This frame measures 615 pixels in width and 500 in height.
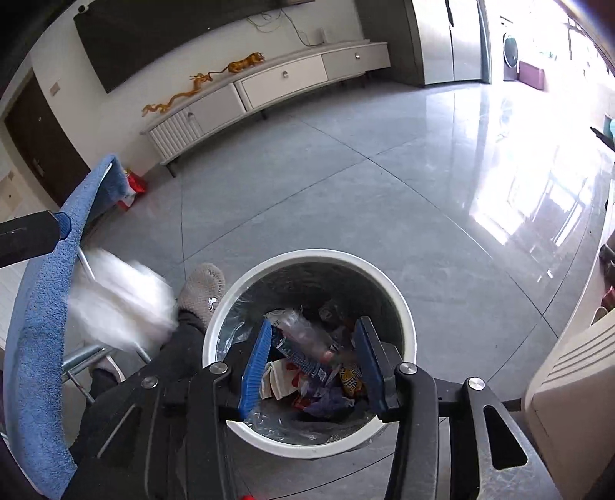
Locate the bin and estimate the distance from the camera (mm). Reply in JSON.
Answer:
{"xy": [404, 308], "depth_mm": 223}

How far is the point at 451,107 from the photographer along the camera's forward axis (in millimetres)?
999

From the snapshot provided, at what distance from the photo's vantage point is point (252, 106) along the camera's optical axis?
1.211 m

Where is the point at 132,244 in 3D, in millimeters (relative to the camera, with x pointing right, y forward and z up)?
(-937, 975, 95)

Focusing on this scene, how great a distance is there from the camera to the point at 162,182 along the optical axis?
4.254 feet

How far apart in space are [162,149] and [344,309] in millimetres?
1462

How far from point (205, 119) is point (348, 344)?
144.7 cm

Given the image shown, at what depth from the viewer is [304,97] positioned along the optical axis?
1468mm

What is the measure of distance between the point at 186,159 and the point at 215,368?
1710mm

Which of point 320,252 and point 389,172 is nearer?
point 320,252

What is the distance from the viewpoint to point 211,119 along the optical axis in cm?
114.9

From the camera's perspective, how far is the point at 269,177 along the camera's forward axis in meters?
0.906

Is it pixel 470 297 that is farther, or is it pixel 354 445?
pixel 470 297

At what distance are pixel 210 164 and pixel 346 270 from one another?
1229 mm

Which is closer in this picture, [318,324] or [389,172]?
[318,324]

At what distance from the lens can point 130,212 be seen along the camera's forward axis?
1.233 metres

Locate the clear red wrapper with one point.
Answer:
(308, 339)

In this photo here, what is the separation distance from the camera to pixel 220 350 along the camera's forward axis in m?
0.262

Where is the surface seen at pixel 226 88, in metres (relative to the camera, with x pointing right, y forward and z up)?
(-0.505, 1.048, 1.021)
